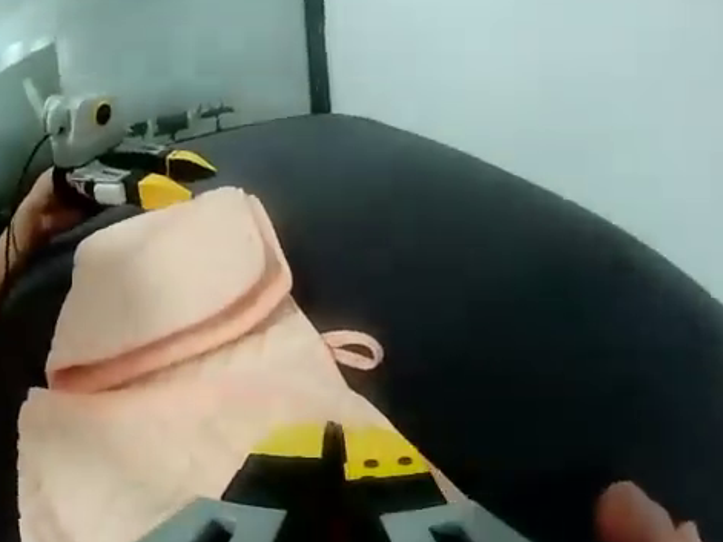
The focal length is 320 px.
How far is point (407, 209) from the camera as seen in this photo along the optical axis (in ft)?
0.960

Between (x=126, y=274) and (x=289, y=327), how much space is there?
12.0 cm

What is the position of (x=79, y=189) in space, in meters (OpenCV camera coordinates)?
(-0.266, -0.079, 0.213)

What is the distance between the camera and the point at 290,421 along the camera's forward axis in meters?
0.119

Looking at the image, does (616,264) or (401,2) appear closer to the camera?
(616,264)

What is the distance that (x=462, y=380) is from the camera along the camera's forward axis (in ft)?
0.464

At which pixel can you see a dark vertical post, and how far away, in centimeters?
[309, 13], 70.8 centimeters

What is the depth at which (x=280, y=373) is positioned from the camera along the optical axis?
0.461 feet

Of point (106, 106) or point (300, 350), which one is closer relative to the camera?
point (300, 350)

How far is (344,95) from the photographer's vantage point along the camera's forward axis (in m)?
0.785

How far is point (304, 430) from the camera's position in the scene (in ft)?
0.328

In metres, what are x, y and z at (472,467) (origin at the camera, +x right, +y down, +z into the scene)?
(0.045, 0.077, 0.105)

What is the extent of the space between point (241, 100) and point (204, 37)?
231 millimetres

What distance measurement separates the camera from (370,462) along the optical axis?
7.9cm

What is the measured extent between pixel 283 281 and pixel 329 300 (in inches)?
1.14

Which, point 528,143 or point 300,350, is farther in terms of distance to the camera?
point 528,143

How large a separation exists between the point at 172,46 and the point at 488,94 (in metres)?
0.796

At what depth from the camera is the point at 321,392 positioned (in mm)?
133
